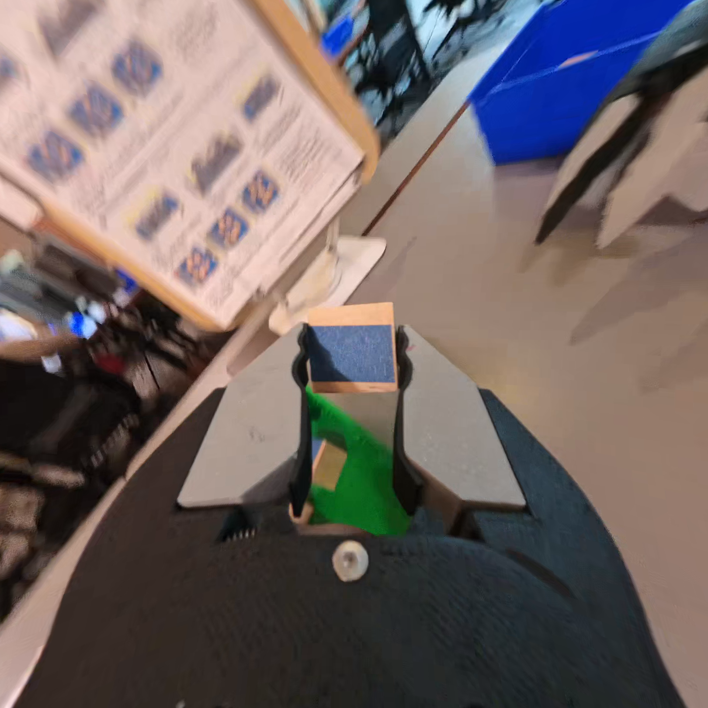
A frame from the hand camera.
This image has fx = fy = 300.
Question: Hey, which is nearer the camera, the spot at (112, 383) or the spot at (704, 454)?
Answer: spot at (704, 454)

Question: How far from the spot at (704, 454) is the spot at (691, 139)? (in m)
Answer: 0.18

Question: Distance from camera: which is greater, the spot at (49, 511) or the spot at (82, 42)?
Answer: spot at (49, 511)

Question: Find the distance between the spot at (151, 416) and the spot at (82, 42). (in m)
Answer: 2.61

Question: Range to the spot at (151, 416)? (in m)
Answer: 2.36

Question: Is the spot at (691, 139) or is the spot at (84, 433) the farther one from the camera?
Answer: spot at (84, 433)

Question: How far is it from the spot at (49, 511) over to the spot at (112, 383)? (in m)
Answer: 1.11

